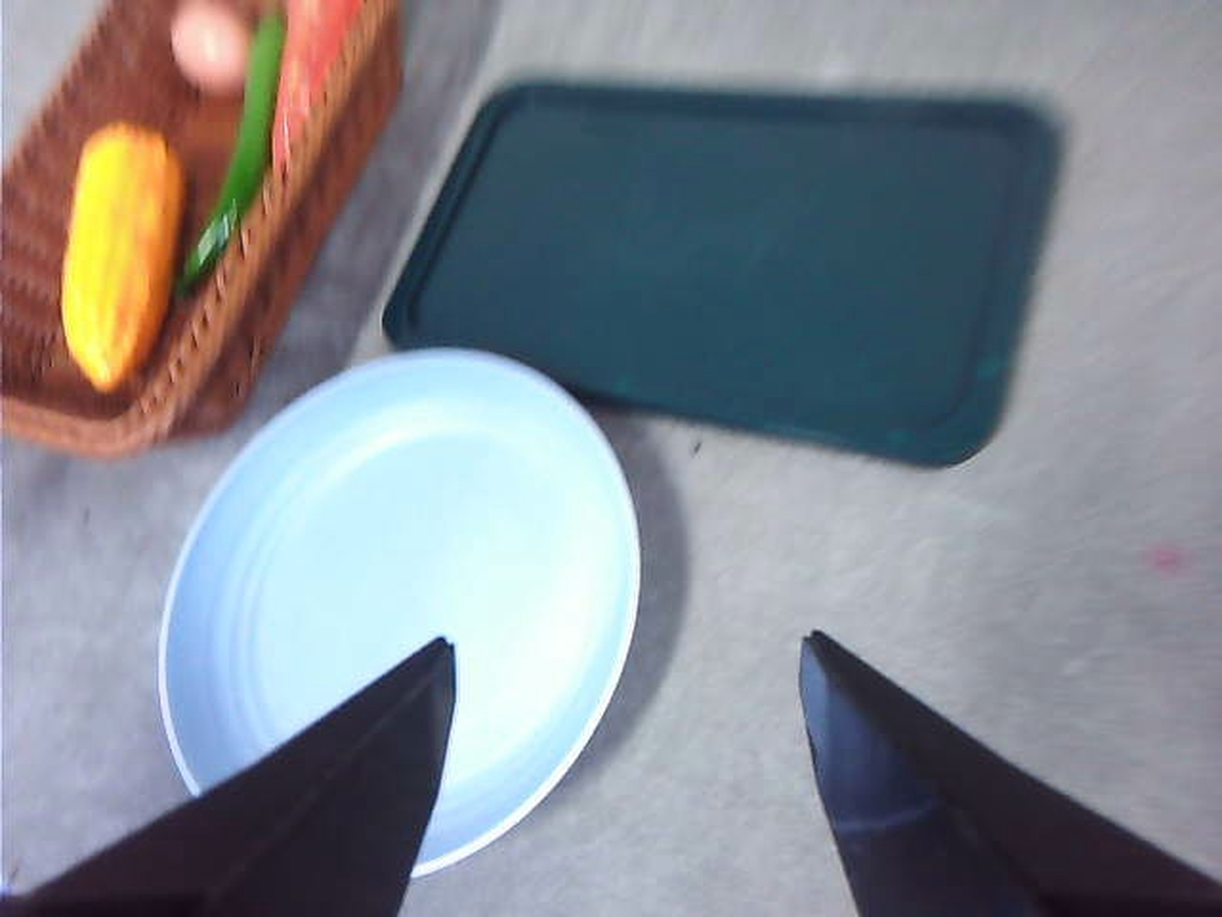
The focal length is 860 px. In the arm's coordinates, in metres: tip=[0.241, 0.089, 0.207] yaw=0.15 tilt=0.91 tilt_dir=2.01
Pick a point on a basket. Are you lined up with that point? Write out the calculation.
Basket: at (218, 335)
Where the gripper would land if lowered straight down: (819, 804)
Offset right in the picture ≈ -0.216 m
Offset up in the picture ≈ 0.177 m
Picture right, in the arm's axes = (cos(yaw), sin(yaw)) = (cos(0.15), sin(0.15)) = (0.989, 0.149)
Picture up, in the arm's axes = (-sin(yaw), cos(yaw)) = (-0.149, 0.989)
Move = offset right * picture right + offset up * picture up = -0.216 * (0.989, 0.149) + 0.177 * (-0.149, 0.989) = (-0.240, 0.143) m
Goal = tip + move = (0.241, 0.089) + (-0.240, 0.143) = (0.001, 0.232) m
Length of the move = sqrt((-0.240)^2 + 0.143^2) = 0.279 m
Lined up (within 0.02 m)? 0.279 >= 0.02, so no
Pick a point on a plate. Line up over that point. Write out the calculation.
Plate: at (434, 495)
Where the gripper would land if lowered straight down: (819, 804)
Offset right in the picture ≈ -0.146 m
Offset up in the picture ≈ 0.123 m
Picture right, in the arm's axes = (cos(yaw), sin(yaw)) = (cos(0.15), sin(0.15)) = (0.989, 0.149)
Picture up, in the arm's axes = (-sin(yaw), cos(yaw)) = (-0.149, 0.989)
Move = offset right * picture right + offset up * picture up = -0.146 * (0.989, 0.149) + 0.123 * (-0.149, 0.989) = (-0.163, 0.100) m
Goal = tip + move = (0.241, 0.089) + (-0.163, 0.100) = (0.078, 0.189) m
Length of the move = sqrt((-0.163)^2 + 0.100^2) = 0.191 m
Lined up before the move (within 0.02 m)? 0.191 >= 0.02, so no
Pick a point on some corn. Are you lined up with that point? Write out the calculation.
Corn: at (128, 195)
Where the gripper would land if lowered straight down: (819, 804)
Offset right in the picture ≈ -0.288 m
Offset up in the picture ≈ 0.270 m
Picture right, in the arm's axes = (cos(yaw), sin(yaw)) = (cos(0.15), sin(0.15)) = (0.989, 0.149)
Picture up, in the arm's axes = (-sin(yaw), cos(yaw)) = (-0.149, 0.989)
Move = offset right * picture right + offset up * picture up = -0.288 * (0.989, 0.149) + 0.270 * (-0.149, 0.989) = (-0.325, 0.224) m
Goal = tip + move = (0.241, 0.089) + (-0.325, 0.224) = (-0.084, 0.313) m
Length of the move = sqrt((-0.325)^2 + 0.224^2) = 0.395 m
Lined up (within 0.02 m)? 0.395 >= 0.02, so no
